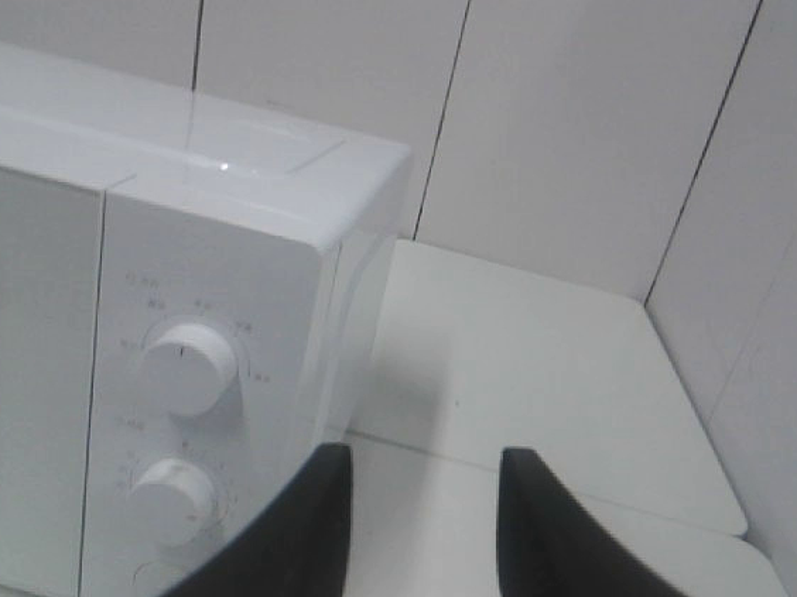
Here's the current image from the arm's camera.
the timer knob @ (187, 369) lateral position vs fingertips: left 10 centimeters
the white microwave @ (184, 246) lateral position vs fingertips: left 10 centimeters
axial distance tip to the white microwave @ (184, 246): 18 centimeters
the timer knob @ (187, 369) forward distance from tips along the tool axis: 17 centimeters
